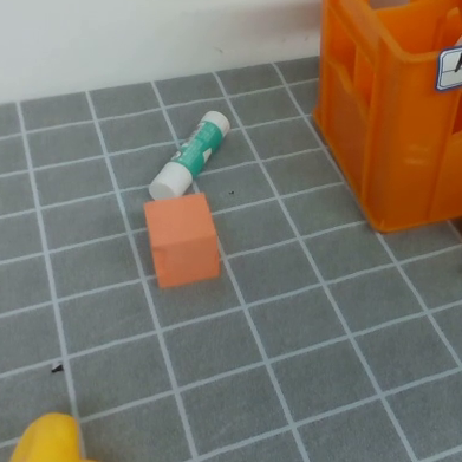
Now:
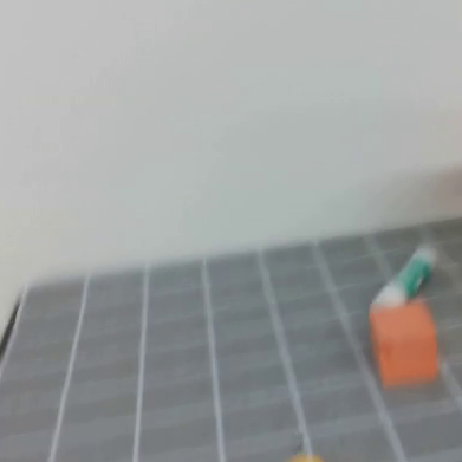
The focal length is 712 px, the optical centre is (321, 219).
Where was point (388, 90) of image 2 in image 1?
out of view
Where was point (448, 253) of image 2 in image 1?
[245, 111]
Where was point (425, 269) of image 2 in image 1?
[216, 138]
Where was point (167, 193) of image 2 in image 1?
out of view
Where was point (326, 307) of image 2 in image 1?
[99, 182]
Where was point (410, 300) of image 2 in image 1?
[197, 174]
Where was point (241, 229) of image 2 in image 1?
out of view
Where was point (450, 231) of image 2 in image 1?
[249, 80]
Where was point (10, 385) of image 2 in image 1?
out of view
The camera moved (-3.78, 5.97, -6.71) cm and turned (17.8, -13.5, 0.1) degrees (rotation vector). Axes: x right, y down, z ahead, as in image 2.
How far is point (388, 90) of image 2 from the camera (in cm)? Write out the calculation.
Same point in image 1: out of view, so can't triangulate
Estimated depth ≈ 61.2 cm
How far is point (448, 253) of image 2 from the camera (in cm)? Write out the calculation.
Same point in image 1: (245, 111)
Lens distortion: small
Corrected for the turn = (245, 111) rotated by (-17.8, 13.5, -0.1) degrees = (415, 335)
Disparity in y = 335 - 253 = 82 px
Pixels from centre = 335 - 219 = 116 px
Depth = (focal length × move down - pixels from centre × move ahead) / disparity = (712 × 5.97 - 116 × (-6.71)) / 82 = (4250.64 - (-778.36)) / 82 = 5029 / 82 = 61.3 cm
